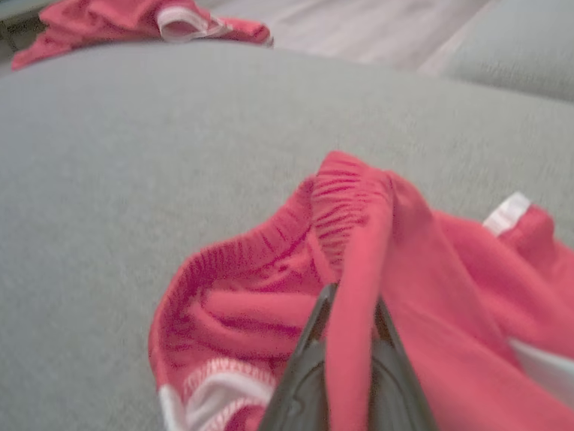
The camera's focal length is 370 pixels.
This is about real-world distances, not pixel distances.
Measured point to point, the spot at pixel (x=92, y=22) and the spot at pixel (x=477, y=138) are 47.5 cm apart.
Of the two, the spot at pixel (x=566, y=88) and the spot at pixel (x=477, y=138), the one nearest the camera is the spot at pixel (x=477, y=138).
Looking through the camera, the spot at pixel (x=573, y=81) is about 39.1 cm away.
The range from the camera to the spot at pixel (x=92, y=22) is 50.1 cm.
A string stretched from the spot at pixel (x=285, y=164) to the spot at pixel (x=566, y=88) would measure 37.2 cm.
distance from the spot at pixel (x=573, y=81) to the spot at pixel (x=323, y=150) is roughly 35.3 cm
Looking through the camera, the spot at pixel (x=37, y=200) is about 25.5 cm away.
